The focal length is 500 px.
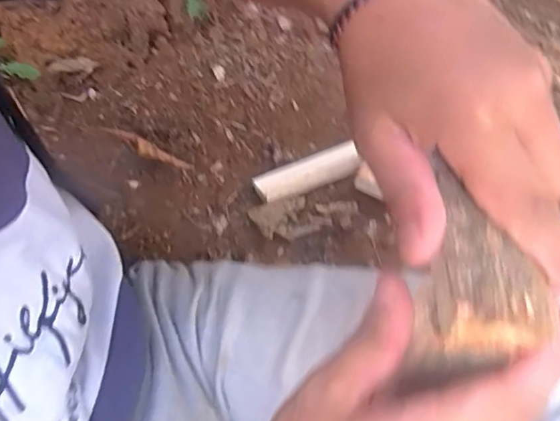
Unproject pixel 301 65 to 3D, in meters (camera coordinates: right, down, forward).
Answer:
(0.036, -0.248, 0.844)

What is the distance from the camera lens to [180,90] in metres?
0.740

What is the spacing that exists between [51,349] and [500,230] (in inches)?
9.77

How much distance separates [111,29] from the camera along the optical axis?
0.695m

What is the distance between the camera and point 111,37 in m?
0.700

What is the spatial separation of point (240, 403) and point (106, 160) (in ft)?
1.302

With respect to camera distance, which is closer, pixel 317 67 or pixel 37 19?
pixel 37 19

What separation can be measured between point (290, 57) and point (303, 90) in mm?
74

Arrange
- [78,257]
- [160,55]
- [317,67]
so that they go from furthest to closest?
[317,67]
[160,55]
[78,257]

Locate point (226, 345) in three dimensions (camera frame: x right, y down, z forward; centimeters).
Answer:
(-4.0, 10.1, 39.1)

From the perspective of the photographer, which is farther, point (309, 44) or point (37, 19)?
point (309, 44)

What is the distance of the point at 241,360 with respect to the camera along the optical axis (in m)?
0.388

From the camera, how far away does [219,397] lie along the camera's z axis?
14.98 inches

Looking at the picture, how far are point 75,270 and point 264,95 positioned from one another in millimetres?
524

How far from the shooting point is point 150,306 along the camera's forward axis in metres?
0.406

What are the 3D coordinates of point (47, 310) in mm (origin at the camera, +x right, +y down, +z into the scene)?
(-133, 56, 300)

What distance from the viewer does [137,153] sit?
0.671 m

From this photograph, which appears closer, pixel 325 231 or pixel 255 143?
pixel 325 231

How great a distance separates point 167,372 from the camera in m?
0.367

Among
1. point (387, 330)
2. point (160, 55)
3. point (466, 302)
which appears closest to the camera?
point (466, 302)

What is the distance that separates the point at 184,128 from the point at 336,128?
0.774 feet

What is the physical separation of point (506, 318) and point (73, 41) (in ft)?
2.226

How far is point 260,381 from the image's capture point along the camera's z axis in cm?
38.3
